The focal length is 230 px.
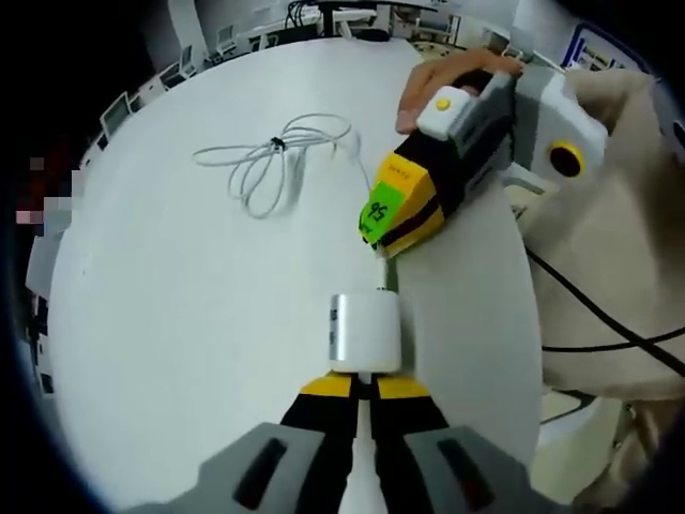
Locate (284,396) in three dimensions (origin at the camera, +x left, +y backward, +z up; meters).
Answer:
(0.048, -0.121, -0.085)

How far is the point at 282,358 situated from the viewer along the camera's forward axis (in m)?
0.130

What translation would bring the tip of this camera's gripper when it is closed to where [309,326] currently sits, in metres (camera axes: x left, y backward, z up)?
(0.029, -0.013, 0.011)

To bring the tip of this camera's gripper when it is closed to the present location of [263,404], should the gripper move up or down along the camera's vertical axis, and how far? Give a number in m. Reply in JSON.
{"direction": "down", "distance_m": 0.042}

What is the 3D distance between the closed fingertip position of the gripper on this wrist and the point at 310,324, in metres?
0.033

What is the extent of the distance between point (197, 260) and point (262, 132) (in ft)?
0.526

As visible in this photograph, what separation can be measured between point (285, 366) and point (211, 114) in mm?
386

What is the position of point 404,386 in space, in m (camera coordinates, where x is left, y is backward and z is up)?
(-0.019, -0.085, -0.052)

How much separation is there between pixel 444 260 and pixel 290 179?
14.2 cm

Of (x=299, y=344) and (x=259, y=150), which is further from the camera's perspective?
(x=259, y=150)

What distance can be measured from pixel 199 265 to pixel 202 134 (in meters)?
0.220

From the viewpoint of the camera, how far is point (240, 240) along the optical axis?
0.527 ft

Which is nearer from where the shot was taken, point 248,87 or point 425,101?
point 425,101

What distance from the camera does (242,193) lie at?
0.582 ft

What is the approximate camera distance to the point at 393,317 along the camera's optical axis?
0.104 meters

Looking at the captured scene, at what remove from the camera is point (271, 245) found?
0.158m

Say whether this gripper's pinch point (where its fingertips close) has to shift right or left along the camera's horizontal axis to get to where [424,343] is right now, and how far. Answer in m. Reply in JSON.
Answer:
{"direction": "right", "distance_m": 0.044}

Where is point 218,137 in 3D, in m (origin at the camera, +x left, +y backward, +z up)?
(0.181, -0.216, 0.163)

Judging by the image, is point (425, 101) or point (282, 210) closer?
point (425, 101)

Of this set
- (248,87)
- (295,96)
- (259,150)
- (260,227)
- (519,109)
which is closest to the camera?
(519,109)

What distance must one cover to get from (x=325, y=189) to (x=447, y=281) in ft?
0.384

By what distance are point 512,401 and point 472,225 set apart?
139 mm

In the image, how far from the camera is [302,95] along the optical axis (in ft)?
0.783

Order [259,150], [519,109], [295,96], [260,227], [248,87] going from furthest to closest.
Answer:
[248,87] → [295,96] → [259,150] → [260,227] → [519,109]

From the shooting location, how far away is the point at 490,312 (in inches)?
5.37

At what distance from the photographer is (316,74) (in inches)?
10.62

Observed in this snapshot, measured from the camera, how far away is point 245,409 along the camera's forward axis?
0.381 feet
